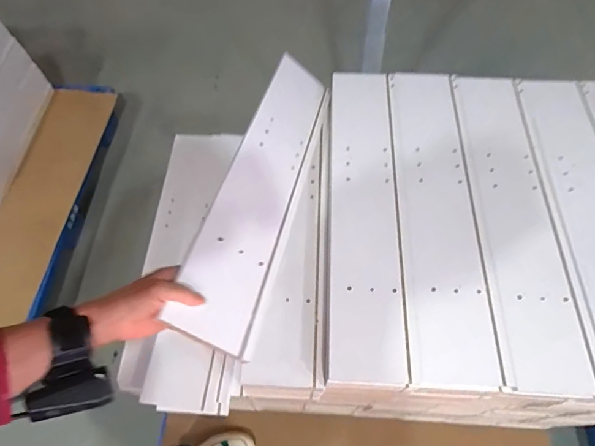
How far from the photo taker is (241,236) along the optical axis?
526mm

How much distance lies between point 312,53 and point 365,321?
1.851 m

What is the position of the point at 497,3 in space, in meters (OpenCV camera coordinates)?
(0.856, -0.939, 1.714)

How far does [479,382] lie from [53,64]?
5.930 feet

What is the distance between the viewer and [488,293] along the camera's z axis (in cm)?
56.8

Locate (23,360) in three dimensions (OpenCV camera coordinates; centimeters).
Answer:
(-23.5, 11.8, 34.2)

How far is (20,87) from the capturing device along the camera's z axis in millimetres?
1224

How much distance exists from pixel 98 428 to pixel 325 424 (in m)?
0.581

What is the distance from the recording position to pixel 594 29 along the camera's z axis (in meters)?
1.648

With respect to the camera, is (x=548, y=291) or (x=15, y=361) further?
(x=548, y=291)

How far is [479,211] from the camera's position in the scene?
0.628m

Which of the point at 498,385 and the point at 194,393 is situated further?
the point at 194,393

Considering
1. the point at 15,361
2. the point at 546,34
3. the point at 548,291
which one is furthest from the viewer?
the point at 546,34

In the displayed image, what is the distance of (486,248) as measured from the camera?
0.599 metres

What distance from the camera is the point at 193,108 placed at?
5.821 ft

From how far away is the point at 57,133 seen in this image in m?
1.449

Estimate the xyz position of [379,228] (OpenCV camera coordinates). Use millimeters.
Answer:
(126, 8, 614)

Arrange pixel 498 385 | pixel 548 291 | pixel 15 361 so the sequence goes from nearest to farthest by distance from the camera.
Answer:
pixel 15 361 → pixel 498 385 → pixel 548 291

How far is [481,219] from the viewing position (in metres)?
0.622

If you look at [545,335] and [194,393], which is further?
[194,393]

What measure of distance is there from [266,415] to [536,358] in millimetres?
707

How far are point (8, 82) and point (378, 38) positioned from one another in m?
1.091

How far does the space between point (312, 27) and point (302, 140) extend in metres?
1.603
